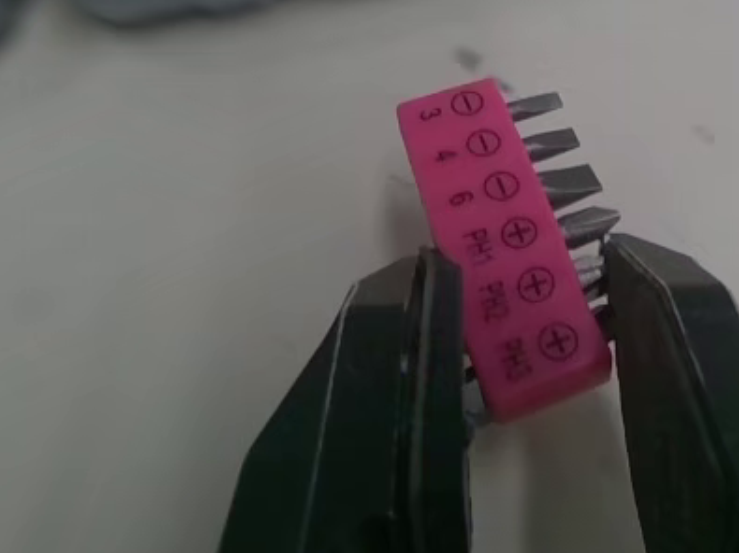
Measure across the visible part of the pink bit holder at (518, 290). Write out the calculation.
True size ≈ 4.6 cm
Opposite edges: (451, 88), (555, 402)
Size in pixels = √((555 - 451)² + (402 - 88)²) = 331 px
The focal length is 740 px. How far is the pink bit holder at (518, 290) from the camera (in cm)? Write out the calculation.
Depth = focal length × true size / size in pixels = 740 × 4.6 / 331 = 10.3 cm
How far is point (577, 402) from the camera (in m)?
0.11
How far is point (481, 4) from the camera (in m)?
0.16
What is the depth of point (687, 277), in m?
0.08
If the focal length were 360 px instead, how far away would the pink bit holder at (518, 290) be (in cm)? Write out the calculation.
Depth = focal length × true size / size in pixels = 360 × 4.6 / 331 = 5.0 cm
